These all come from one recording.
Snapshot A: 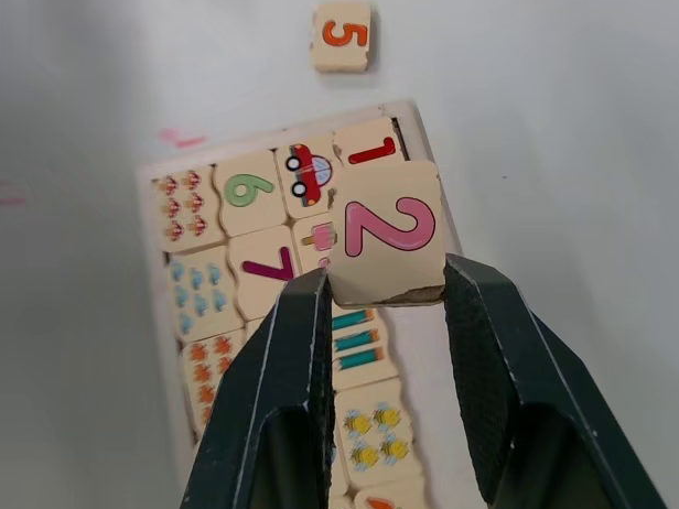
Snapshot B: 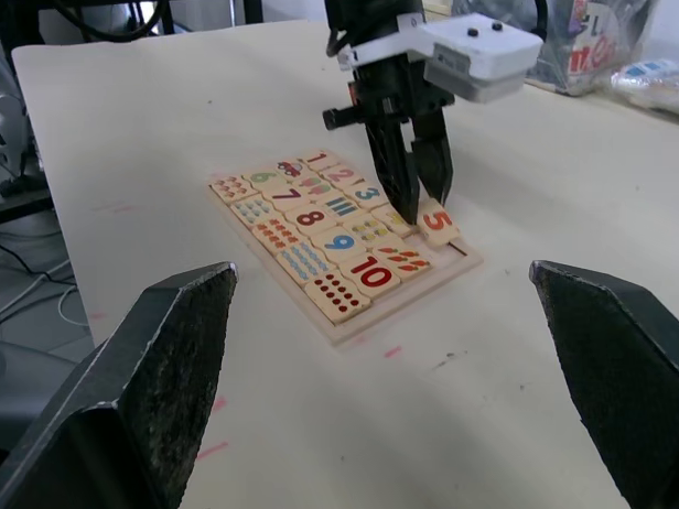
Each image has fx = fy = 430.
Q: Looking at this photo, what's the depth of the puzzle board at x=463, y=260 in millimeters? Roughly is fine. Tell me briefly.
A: Close to 294 mm.
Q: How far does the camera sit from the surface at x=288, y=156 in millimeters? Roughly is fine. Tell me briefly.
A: The surface at x=288, y=156 sits about 406 mm away.
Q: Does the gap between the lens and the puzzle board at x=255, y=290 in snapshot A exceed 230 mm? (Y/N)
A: N
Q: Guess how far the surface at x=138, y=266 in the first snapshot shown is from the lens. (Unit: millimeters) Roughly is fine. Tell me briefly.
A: Depth: 187 mm.
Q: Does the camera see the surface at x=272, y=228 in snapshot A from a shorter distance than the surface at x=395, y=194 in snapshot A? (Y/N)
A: N
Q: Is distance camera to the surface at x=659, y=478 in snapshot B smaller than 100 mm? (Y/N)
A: Y
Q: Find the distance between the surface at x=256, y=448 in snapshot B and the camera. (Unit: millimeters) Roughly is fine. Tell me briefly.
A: It's 194 mm away.
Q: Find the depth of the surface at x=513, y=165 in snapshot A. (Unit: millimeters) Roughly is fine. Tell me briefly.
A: It's roughly 182 mm from the lens.
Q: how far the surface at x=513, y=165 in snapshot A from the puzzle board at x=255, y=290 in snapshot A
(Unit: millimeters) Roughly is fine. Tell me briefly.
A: Estimated: 121 mm.
